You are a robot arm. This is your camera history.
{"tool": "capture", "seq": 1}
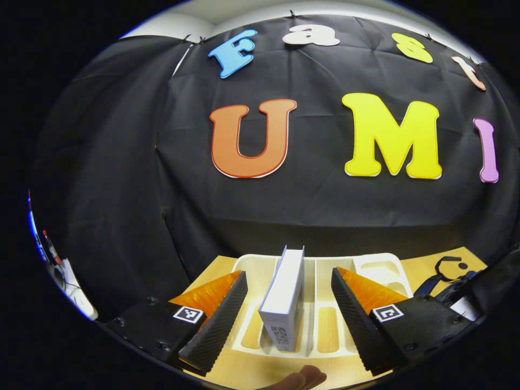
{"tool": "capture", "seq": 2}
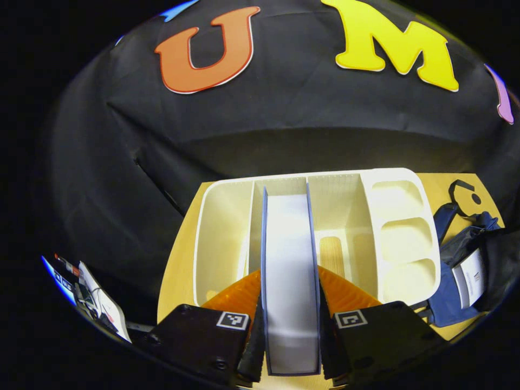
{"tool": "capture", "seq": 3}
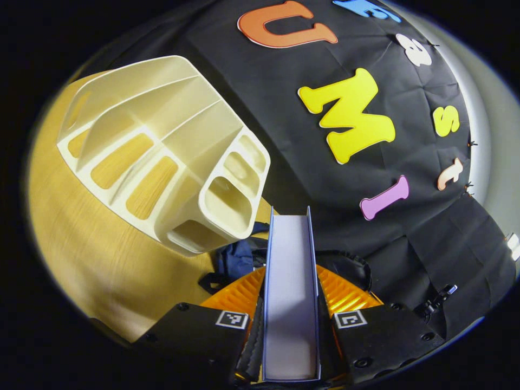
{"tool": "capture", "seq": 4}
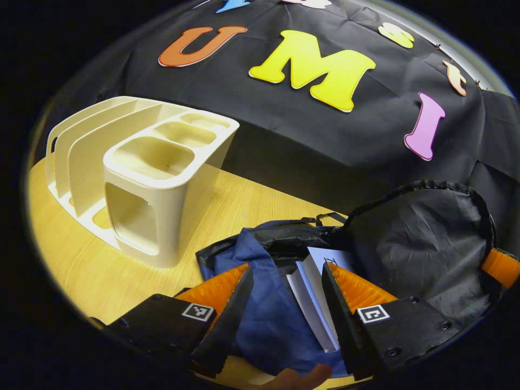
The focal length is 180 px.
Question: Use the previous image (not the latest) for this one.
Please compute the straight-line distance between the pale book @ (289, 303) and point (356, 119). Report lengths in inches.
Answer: approx. 24.4 inches

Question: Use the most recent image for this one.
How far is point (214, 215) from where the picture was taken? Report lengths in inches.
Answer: approx. 13.1 inches

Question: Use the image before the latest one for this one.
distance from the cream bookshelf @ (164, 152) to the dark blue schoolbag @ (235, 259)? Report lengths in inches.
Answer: approx. 12.1 inches

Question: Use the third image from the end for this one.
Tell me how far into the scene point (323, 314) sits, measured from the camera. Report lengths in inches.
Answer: approx. 2.6 inches

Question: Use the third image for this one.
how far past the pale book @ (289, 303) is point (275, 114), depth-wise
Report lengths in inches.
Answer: approx. 15.3 inches

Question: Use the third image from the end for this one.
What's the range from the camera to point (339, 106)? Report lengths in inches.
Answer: approx. 12.1 inches

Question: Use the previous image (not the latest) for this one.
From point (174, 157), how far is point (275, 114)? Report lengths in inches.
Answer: approx. 12.9 inches

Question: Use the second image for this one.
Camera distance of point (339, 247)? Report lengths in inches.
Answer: approx. 12.5 inches

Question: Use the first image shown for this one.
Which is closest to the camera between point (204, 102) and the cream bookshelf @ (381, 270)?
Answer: the cream bookshelf @ (381, 270)

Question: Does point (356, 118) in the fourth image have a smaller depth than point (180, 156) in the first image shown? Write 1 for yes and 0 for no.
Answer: 1

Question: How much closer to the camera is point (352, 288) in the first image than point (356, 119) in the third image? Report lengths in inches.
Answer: 15.1 inches

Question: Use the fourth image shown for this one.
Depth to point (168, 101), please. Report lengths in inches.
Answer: approx. 16.8 inches

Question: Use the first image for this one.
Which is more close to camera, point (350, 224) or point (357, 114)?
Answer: point (357, 114)

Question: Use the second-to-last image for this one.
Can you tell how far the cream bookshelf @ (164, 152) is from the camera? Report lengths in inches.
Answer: approx. 13.4 inches

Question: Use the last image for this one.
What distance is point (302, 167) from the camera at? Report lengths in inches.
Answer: approx. 19.5 inches

